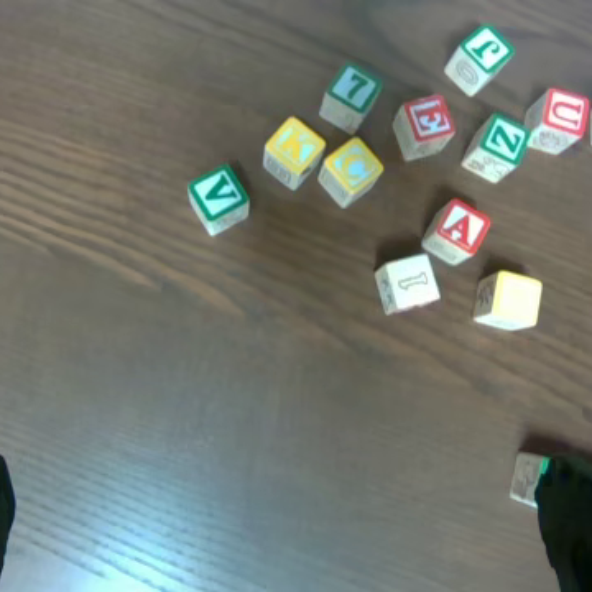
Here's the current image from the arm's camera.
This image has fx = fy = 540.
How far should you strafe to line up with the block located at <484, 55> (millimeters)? Right 149 millimeters.
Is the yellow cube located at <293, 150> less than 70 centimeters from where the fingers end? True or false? True.
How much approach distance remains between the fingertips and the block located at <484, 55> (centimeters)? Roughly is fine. 34 centimeters.
